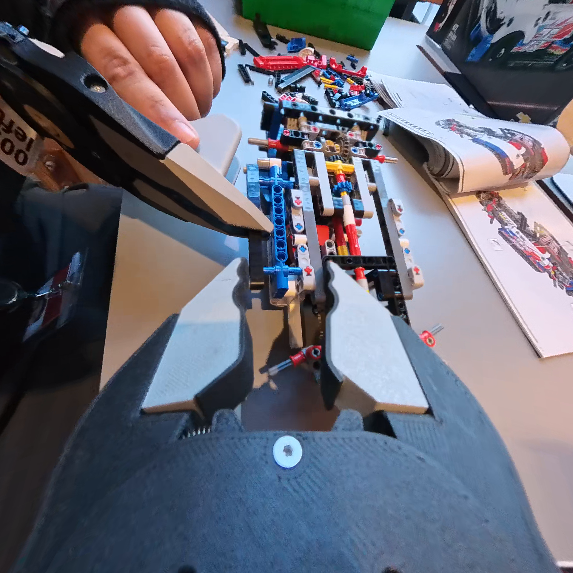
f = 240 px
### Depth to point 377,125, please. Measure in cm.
It's about 19.4 cm away.

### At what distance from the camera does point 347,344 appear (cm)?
8.0 cm from the camera.

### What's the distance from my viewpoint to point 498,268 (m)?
Approximately 0.270 m.

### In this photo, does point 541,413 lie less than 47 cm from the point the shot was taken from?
Yes

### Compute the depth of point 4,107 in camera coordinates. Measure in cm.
It's about 13.6 cm away.

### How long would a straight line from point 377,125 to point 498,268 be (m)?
approx 0.212 m

